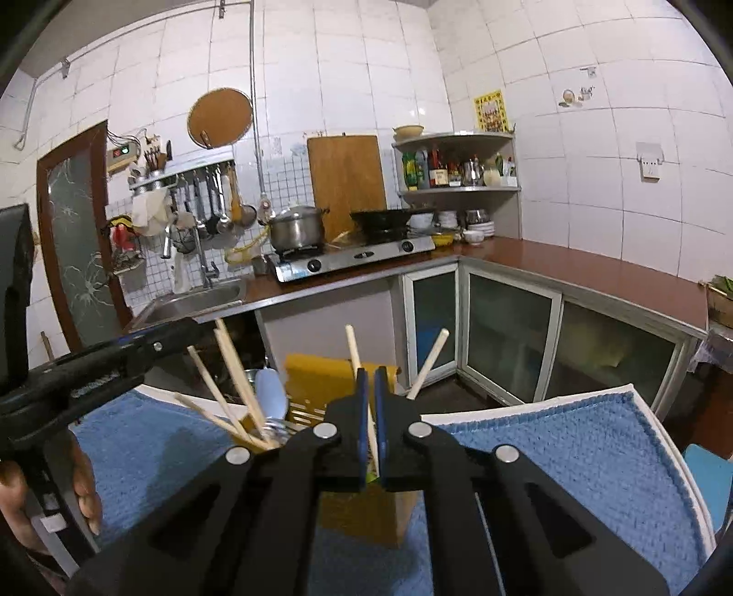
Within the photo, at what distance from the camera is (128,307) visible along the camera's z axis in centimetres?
118.3

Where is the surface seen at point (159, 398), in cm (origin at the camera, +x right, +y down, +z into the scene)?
(-42.7, 19.8, 43.6)

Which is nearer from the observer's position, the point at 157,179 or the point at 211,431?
the point at 211,431

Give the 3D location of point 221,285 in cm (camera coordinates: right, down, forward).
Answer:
(-72.2, -7.7, 126.3)

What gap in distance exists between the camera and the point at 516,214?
149.2cm

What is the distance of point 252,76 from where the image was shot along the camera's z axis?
3.649ft

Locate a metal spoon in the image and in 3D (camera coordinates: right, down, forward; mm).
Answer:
(270,399), at (-94, 96, 253)

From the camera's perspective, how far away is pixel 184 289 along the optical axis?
1262 millimetres

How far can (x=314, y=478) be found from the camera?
0.07 meters

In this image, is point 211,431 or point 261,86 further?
point 261,86

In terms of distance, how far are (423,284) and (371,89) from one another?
1294mm

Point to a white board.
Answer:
[660,427]

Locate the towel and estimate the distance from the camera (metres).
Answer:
(573, 459), 0.240 metres

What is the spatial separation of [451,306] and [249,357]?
41.05 inches

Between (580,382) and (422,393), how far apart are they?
861mm

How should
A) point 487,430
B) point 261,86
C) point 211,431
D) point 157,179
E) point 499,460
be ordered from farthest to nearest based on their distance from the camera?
point 261,86 > point 157,179 > point 211,431 > point 487,430 > point 499,460

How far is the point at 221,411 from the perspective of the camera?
41.4 centimetres

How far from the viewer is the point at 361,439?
0.08 meters

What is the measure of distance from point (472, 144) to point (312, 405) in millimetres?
1764

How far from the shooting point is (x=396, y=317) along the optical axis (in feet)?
4.20
